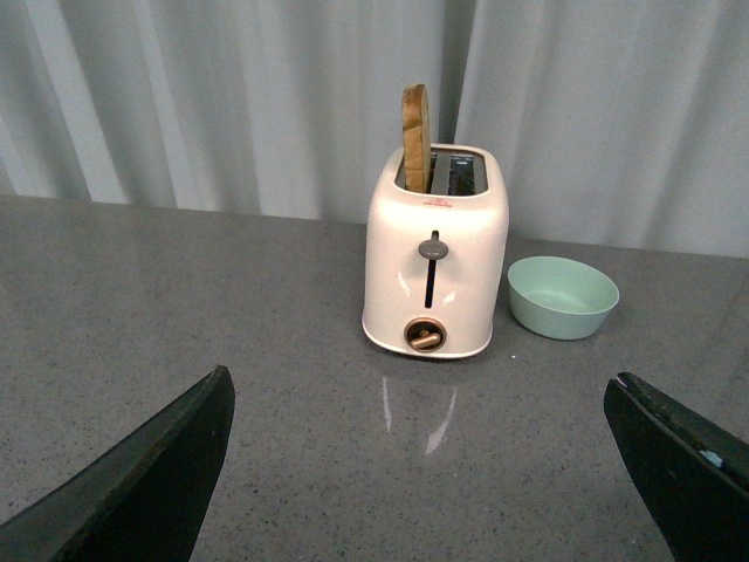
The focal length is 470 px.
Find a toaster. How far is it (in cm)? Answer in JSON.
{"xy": [435, 242], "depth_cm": 37.0}
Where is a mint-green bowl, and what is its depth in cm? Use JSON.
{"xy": [563, 297], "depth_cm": 56.5}
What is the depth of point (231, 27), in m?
0.617
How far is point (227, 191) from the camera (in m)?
0.775
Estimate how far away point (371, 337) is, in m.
0.463
